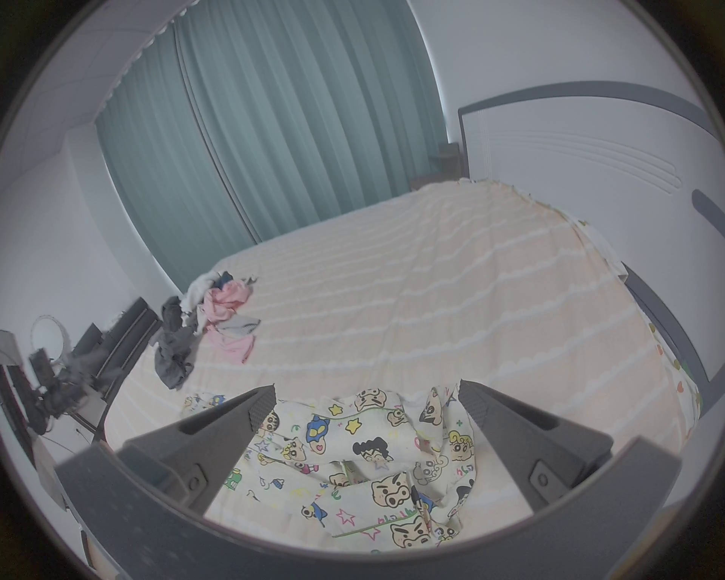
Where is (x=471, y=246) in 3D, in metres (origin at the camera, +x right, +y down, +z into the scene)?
(0.255, -0.101, 0.415)

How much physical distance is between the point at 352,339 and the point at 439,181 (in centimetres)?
124.6

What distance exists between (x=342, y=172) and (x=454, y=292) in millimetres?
1306

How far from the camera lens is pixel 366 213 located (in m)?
1.06

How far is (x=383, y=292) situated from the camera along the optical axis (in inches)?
19.22

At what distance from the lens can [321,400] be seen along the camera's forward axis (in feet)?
0.94

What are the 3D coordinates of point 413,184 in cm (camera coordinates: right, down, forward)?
(38.6, -80.4, 134.6)

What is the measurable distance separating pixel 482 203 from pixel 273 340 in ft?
2.36

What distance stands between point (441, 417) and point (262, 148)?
5.726ft

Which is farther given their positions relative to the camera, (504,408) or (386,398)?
(386,398)

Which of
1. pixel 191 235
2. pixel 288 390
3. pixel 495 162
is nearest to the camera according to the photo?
pixel 288 390

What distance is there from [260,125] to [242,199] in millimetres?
608

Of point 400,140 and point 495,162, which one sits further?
point 400,140

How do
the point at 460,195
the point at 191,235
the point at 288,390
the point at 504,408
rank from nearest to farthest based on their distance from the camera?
1. the point at 504,408
2. the point at 288,390
3. the point at 460,195
4. the point at 191,235

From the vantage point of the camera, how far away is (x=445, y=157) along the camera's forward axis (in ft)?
3.52

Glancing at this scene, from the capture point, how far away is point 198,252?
65.72 inches

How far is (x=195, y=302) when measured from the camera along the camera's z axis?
0.63 metres

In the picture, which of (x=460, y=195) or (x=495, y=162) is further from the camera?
(x=495, y=162)

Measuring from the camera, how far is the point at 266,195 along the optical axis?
1382mm

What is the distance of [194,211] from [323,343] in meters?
1.99

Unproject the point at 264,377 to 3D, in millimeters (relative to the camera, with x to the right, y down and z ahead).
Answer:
(-220, 194, 387)

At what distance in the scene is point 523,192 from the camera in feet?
1.52

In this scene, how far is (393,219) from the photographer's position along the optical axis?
801 millimetres
